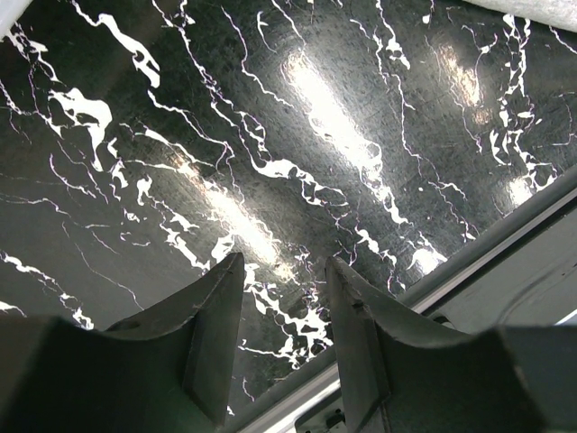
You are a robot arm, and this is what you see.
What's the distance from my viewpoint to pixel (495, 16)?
The camera is 0.271 m from pixel (495, 16).
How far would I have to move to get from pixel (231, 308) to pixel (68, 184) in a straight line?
~0.203 m
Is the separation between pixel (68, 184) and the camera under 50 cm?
Yes
